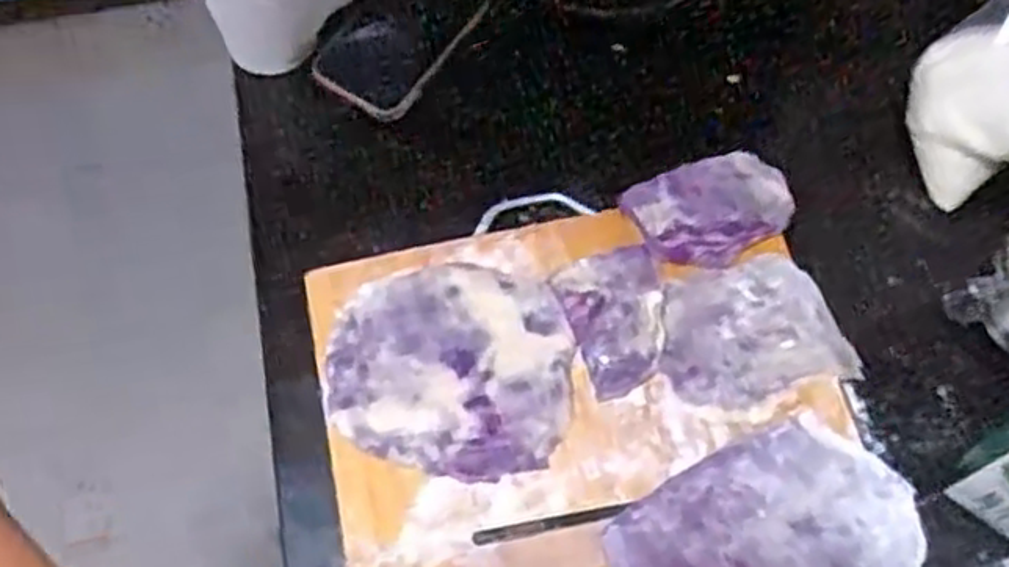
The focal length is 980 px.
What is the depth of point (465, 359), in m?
0.57
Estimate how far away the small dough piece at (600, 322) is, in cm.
57.6
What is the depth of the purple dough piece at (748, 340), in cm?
58.1
